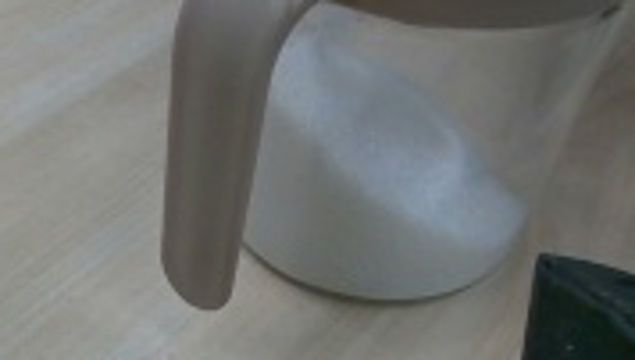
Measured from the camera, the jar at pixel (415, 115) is 156 millimeters away.
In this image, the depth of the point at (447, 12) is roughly 134 millimeters.
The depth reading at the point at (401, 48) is 145 millimeters.
